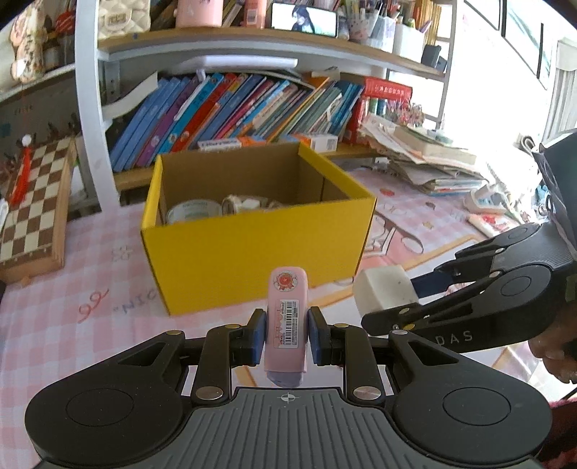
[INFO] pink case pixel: (x=287, y=318)
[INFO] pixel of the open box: (x=252, y=249)
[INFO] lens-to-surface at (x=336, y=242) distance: 29.5 centimeters
